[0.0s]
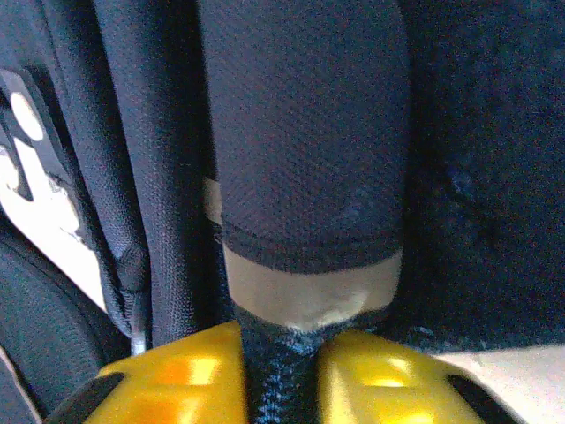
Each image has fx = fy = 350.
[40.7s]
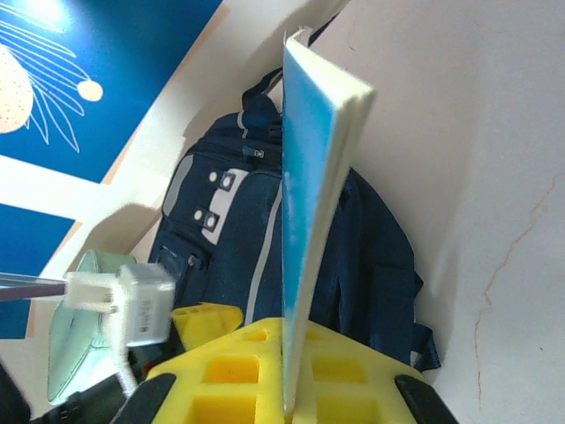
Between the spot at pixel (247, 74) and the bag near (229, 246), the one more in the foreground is the bag near (229, 246).
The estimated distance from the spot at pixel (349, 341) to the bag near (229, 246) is 35 centimetres.
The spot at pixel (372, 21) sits 44 centimetres from the camera.
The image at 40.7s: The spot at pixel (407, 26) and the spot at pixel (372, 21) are 6 centimetres apart.
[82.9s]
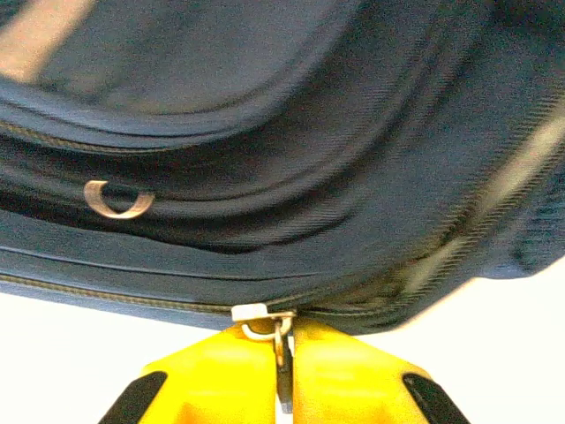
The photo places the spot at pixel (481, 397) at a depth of 14 centimetres.
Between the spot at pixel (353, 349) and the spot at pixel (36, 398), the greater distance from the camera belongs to the spot at pixel (36, 398).
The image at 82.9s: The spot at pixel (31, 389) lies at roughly 14 centimetres from the camera.
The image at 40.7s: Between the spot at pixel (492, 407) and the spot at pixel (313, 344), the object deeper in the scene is the spot at pixel (492, 407).
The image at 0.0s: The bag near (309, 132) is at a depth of 6 centimetres.
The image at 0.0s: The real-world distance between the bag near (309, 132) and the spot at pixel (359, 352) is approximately 5 centimetres.
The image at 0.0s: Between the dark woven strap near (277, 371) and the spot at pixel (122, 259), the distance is 6 centimetres.
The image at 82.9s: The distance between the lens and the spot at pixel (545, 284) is 15 centimetres.
